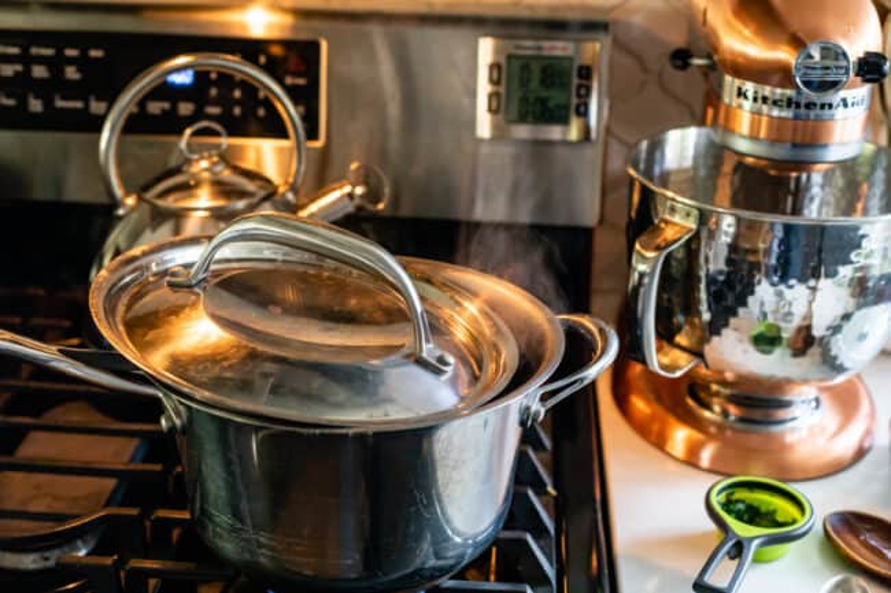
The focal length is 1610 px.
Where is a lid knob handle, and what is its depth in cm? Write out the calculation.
Pixel: (324, 248)
Edge pixels: (225, 229), (453, 360)
Span in the image = sqrt((453 - 225)^2 + (360 - 229)^2) = 263 px
Actual span ≈ 15.0 cm
Distance from the camera = focal length * actual span / span in the image = 1610 * 15.0 / 263 = 91.8 cm
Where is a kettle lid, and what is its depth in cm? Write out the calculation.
Pixel: (207, 180)
Edge pixels: (145, 182), (274, 184)
Span in the image = sqrt((274 - 145)^2 + (184 - 182)^2) = 129 px
Actual span ≈ 9.5 cm
Distance from the camera = focal length * actual span / span in the image = 1610 * 9.5 / 129 = 118.6 cm
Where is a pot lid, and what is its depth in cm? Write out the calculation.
Pixel: (304, 329)
Edge pixels: (91, 296), (514, 362)
Span in the image = sqrt((514 - 91)^2 + (362 - 296)^2) = 428 px
Actual span ≈ 25.5 cm
Distance from the camera = focal length * actual span / span in the image = 1610 * 25.5 / 428 = 95.9 cm
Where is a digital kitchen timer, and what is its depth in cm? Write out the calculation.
Pixel: (538, 89)
Edge pixels: (477, 85), (596, 92)
Span in the image = sqrt((596 - 477)^2 + (92 - 85)^2) = 119 px
Actual span ≈ 9.5 cm
Distance from the camera = focal length * actual span / span in the image = 1610 * 9.5 / 119 = 128.5 cm
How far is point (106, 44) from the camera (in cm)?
130.0
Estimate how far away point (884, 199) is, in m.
1.19
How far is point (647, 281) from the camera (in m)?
1.10
